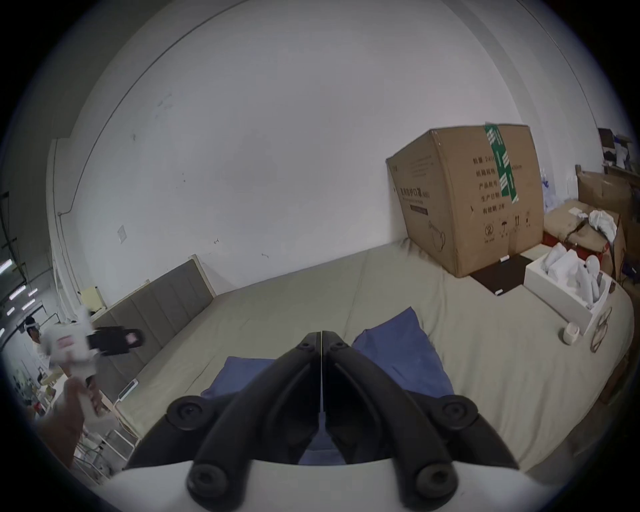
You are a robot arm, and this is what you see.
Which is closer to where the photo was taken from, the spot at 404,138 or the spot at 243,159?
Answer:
spot at 404,138
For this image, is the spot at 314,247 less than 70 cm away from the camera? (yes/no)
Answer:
No
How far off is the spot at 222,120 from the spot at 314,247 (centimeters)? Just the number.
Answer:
110.4
